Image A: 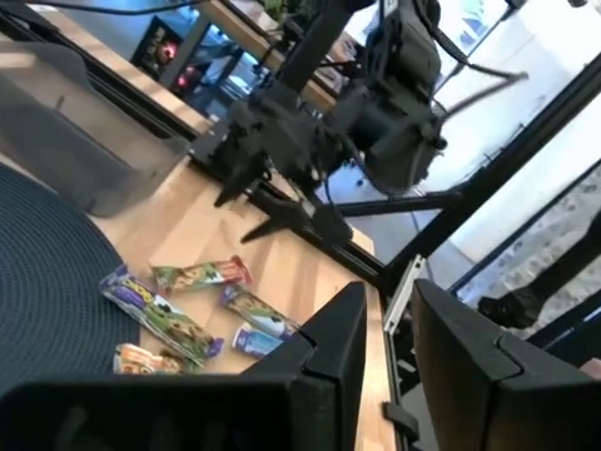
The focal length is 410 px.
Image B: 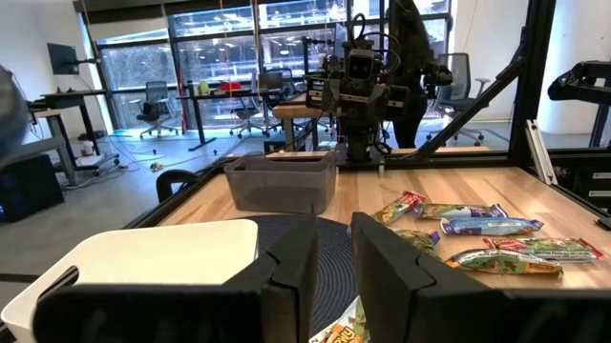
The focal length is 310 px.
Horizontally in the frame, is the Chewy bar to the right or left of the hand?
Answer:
right
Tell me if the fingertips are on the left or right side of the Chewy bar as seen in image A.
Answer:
right
